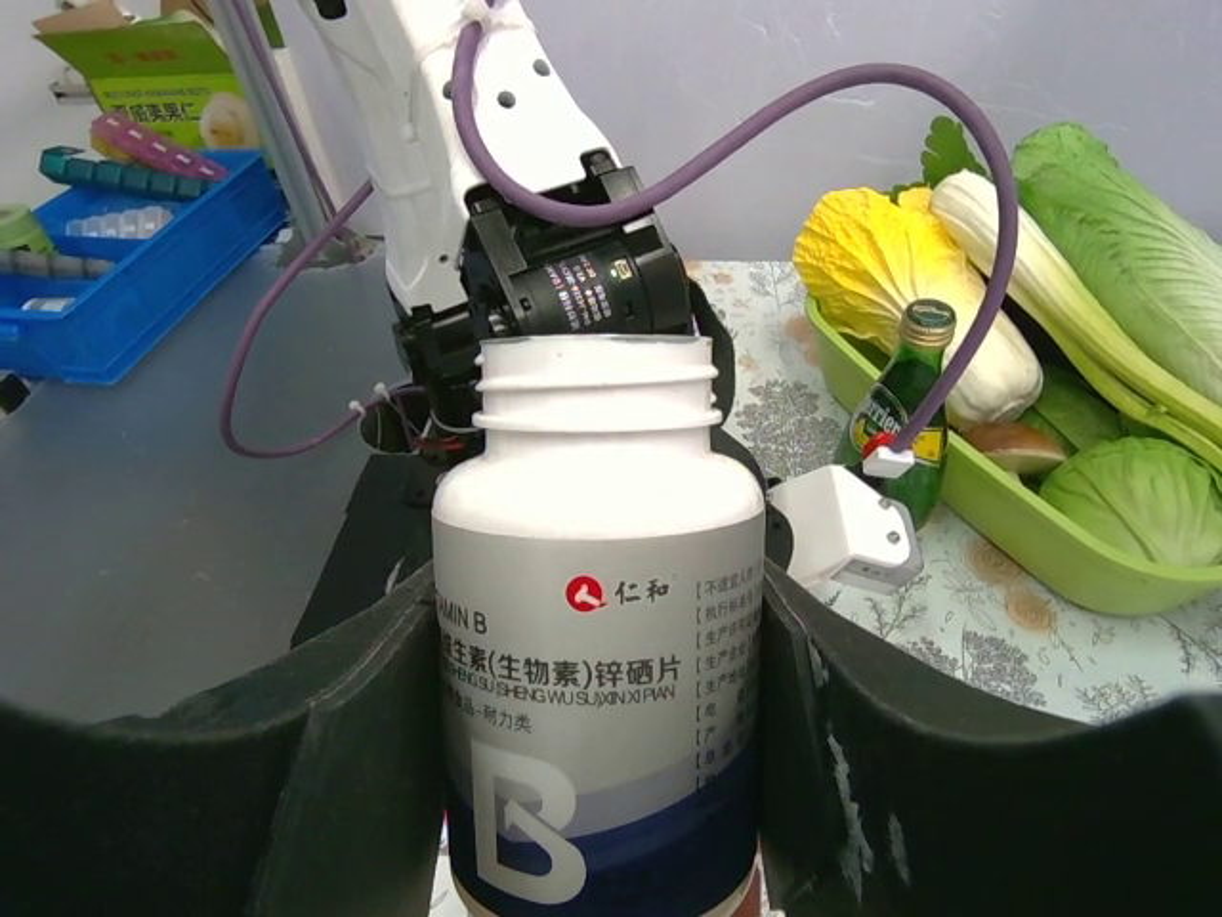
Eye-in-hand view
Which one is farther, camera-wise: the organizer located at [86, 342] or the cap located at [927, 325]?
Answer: The organizer
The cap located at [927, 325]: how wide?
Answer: Roughly 2.6 centimeters
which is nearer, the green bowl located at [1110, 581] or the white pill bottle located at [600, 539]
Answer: The white pill bottle
